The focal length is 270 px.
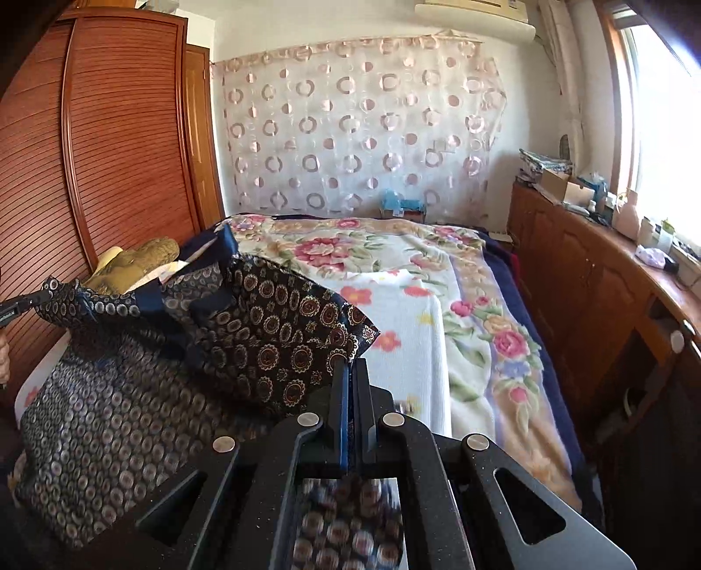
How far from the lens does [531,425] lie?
448 millimetres

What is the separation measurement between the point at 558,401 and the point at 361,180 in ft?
6.154

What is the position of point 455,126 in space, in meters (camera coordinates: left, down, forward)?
(-0.744, -1.222, 1.532)

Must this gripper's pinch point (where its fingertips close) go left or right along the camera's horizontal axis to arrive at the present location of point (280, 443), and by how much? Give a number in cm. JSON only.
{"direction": "left", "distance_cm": 2.0}

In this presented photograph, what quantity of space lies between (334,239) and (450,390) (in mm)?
855

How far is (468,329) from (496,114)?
1.718m

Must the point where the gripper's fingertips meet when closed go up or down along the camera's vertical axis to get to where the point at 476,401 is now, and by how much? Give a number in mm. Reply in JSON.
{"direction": "down", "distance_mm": 177}

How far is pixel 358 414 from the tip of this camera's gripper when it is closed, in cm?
4.4

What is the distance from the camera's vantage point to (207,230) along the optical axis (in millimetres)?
1289

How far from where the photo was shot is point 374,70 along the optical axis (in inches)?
55.99

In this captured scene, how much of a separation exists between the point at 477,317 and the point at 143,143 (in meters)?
1.505

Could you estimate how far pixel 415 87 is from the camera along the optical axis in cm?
144.2

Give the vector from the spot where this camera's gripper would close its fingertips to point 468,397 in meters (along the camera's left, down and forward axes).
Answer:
(-0.257, 0.171, 0.405)

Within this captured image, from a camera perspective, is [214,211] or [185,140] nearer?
[185,140]

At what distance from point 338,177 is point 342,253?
44.54 inches

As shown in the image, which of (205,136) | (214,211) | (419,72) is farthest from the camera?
(214,211)

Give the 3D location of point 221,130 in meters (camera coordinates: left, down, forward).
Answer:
(1.070, -1.444, 1.818)

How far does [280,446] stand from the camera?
6.6 centimetres

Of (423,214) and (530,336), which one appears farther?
(423,214)

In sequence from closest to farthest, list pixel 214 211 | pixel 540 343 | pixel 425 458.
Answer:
pixel 425 458 < pixel 540 343 < pixel 214 211

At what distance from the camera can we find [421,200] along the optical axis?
6.205 ft

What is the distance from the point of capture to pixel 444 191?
181.7 centimetres

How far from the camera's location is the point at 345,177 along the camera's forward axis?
6.313 feet

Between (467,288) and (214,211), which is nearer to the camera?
(467,288)

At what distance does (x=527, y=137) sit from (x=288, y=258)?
1897 mm

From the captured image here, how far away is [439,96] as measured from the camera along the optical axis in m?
1.439

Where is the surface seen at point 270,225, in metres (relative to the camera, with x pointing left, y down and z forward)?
(0.418, -0.410, 1.391)
